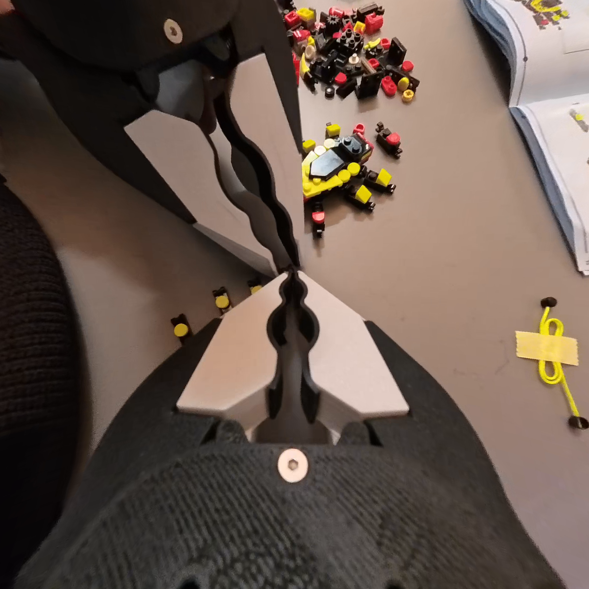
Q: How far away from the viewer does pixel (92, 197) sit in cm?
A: 18.4 cm.
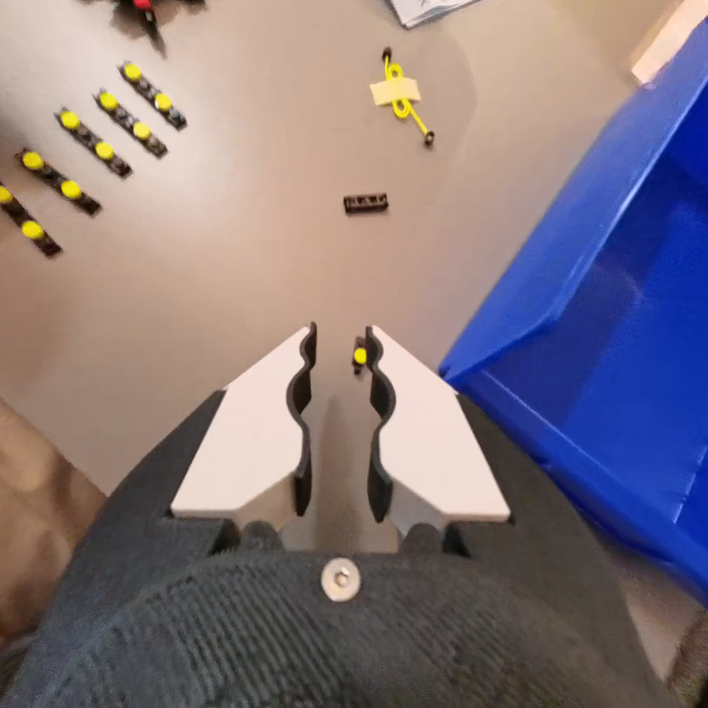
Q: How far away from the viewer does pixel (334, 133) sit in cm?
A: 21.2 cm.
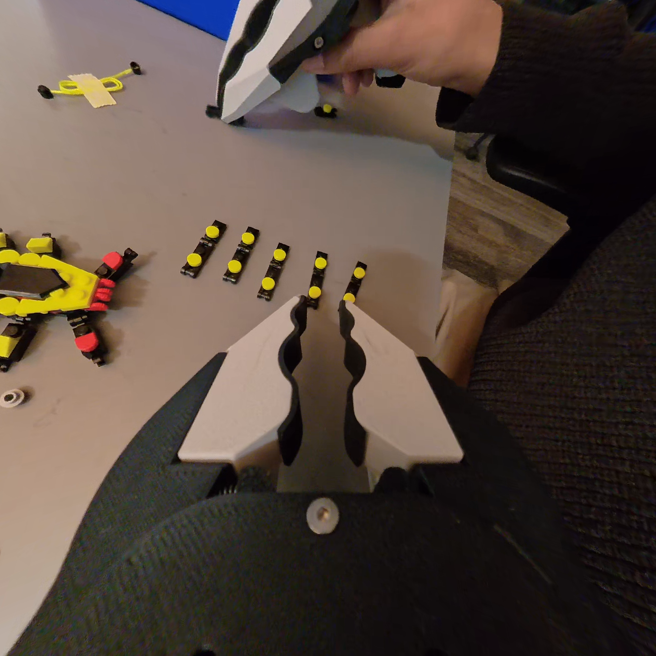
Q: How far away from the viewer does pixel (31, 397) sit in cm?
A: 12.6 cm.
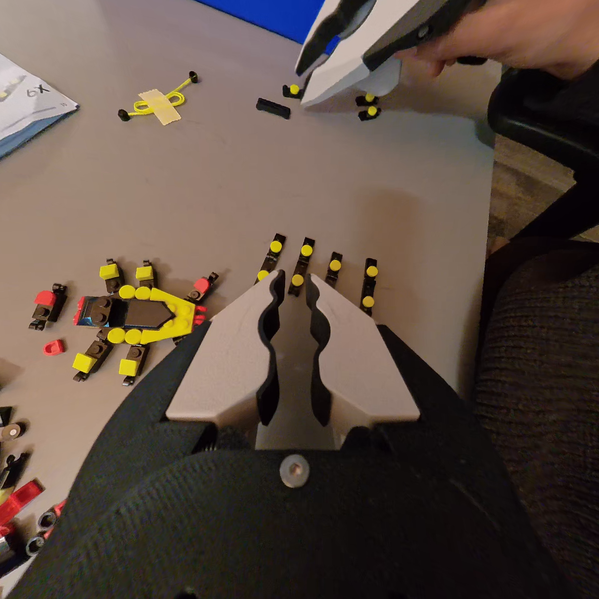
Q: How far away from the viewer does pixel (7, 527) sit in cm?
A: 11.7 cm.
